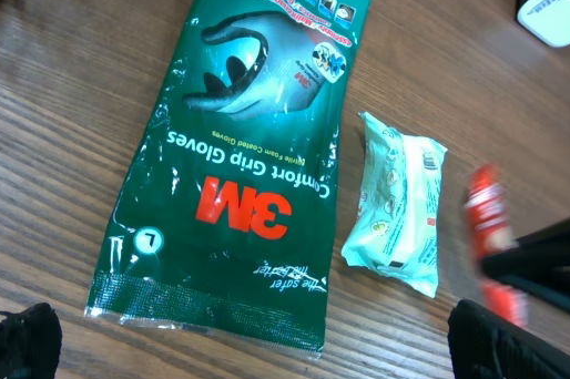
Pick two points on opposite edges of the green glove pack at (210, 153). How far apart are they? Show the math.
Physical span ~ 13.0 cm
Opposite edges: (141, 142), (336, 175)
Span in the image = sqrt((336 - 141)**2 + (175 - 142)**2) = 198 px
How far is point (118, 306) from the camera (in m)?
0.19
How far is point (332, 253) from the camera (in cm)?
23.7
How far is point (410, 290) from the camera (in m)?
0.28
